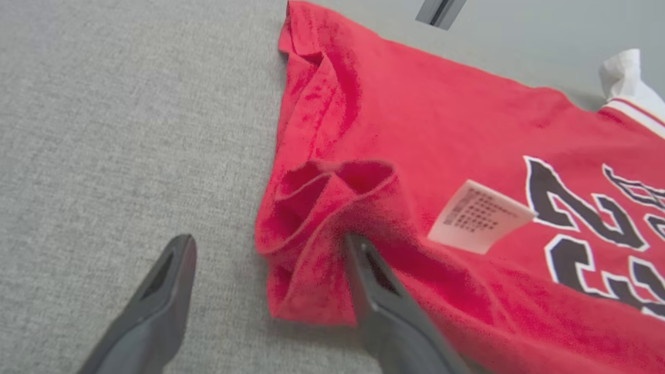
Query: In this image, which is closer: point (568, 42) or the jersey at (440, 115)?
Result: The jersey at (440, 115).
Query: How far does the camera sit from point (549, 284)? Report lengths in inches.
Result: Roughly 6.7 in.
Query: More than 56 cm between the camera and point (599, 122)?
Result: No.
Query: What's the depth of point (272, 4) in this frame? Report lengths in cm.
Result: Roughly 29.8 cm.
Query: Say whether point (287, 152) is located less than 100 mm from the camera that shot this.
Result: No.
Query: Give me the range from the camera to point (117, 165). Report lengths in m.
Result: Roughly 0.144 m.
